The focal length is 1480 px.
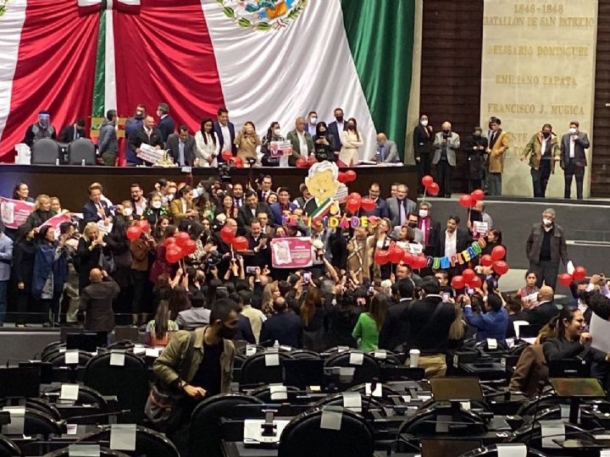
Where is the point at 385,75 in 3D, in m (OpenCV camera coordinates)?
(1.60, -3.03, 29.21)

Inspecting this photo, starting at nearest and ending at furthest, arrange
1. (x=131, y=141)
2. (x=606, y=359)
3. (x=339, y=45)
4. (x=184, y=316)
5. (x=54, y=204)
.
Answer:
(x=606, y=359)
(x=184, y=316)
(x=54, y=204)
(x=131, y=141)
(x=339, y=45)

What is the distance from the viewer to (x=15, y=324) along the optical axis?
60.3 feet

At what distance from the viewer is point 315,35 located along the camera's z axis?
94.0 ft

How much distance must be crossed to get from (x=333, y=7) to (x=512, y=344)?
49.1ft

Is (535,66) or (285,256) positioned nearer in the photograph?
(285,256)

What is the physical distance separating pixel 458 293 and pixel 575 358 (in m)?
8.36

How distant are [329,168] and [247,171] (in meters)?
2.27

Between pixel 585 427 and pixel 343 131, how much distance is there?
57.7ft

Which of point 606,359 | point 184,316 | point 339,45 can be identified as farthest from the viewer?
point 339,45

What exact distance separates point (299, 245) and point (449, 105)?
36.1 ft

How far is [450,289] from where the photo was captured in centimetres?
1880

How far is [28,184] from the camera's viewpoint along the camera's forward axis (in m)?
23.0

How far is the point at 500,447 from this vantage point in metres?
7.32

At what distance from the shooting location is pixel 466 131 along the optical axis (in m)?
30.2

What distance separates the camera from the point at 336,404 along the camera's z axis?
30.5 feet

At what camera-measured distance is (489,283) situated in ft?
67.6

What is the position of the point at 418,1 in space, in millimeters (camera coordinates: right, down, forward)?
(2316, -4623, 29964)

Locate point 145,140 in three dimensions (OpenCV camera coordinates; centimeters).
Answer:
(-264, -145, 2442)

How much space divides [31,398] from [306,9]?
1961 cm

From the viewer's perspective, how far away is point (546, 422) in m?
8.58

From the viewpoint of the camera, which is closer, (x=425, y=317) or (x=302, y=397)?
(x=302, y=397)

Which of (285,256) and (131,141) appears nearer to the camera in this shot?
(285,256)
